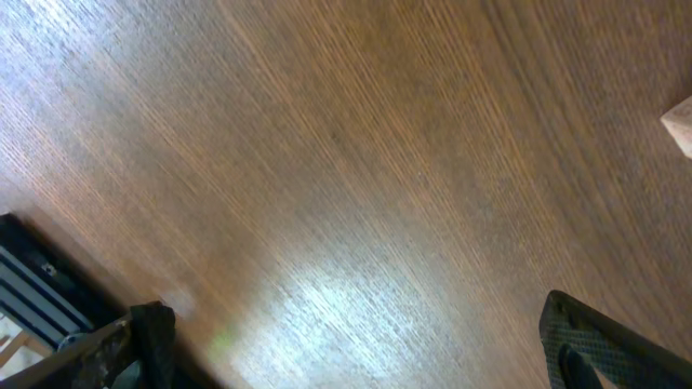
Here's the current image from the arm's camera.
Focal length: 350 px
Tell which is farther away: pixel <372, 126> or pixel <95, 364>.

pixel <372, 126>

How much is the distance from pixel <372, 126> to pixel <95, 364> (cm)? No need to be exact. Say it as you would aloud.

sixteen centimetres

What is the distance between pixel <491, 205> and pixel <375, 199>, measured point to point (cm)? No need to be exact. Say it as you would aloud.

seven centimetres

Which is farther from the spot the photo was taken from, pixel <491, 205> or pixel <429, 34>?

pixel <491, 205>

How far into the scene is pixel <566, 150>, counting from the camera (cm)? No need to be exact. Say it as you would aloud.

nineteen centimetres

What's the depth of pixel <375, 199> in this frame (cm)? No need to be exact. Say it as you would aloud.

twenty-two centimetres

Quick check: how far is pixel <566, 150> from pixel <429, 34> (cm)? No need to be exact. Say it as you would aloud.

ten centimetres

